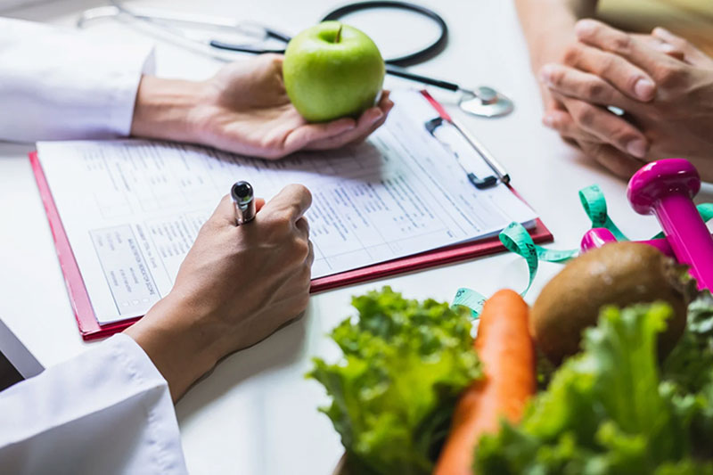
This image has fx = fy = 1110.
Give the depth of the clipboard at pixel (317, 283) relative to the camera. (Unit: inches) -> 26.4 in.
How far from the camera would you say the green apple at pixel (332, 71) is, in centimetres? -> 75.3 cm.
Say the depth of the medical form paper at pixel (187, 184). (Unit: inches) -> 29.7 in.
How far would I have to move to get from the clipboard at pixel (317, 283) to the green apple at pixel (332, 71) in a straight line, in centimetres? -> 16.3 cm.
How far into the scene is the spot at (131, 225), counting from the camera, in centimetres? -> 71.4 cm.
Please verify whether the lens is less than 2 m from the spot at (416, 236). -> Yes.
